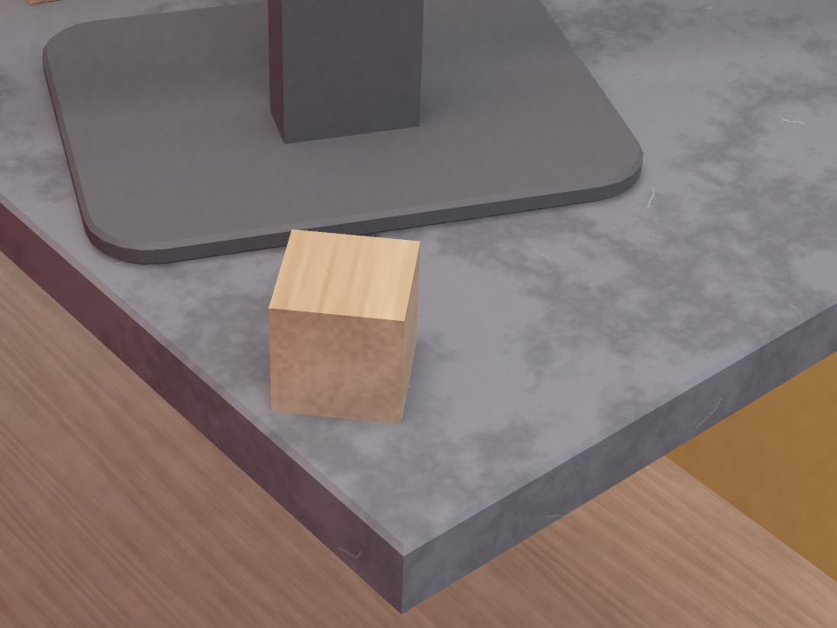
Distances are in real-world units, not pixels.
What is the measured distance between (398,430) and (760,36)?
1.018 feet

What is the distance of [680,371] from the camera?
649 mm

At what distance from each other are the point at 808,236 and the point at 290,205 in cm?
19.6

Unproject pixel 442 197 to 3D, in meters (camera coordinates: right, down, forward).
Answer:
(0.009, -0.044, 0.710)

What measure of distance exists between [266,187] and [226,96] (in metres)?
0.067

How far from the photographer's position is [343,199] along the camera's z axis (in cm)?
70.7

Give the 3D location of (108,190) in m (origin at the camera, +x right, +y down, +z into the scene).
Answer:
(-0.116, -0.046, 0.707)

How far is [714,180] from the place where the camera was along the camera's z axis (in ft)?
2.436

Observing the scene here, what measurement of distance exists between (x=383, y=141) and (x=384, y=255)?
125 mm

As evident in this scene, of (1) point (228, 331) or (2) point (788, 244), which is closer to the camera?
(1) point (228, 331)

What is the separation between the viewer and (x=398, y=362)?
1.990ft

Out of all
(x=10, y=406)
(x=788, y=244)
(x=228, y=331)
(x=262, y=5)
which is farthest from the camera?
(x=10, y=406)

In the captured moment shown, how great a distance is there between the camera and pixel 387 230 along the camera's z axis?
706mm

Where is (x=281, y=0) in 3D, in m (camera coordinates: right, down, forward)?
(-0.051, -0.116, 0.697)

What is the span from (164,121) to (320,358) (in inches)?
6.98

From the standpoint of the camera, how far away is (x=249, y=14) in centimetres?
81.5

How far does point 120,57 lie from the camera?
78.4 centimetres

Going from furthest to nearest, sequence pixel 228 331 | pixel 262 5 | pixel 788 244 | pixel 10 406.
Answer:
pixel 10 406, pixel 262 5, pixel 788 244, pixel 228 331

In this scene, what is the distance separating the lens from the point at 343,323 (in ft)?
1.966

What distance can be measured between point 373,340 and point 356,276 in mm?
24

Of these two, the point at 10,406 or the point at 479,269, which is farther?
the point at 10,406

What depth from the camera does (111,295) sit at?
67.5 cm

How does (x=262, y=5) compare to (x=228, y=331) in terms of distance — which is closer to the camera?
(x=228, y=331)
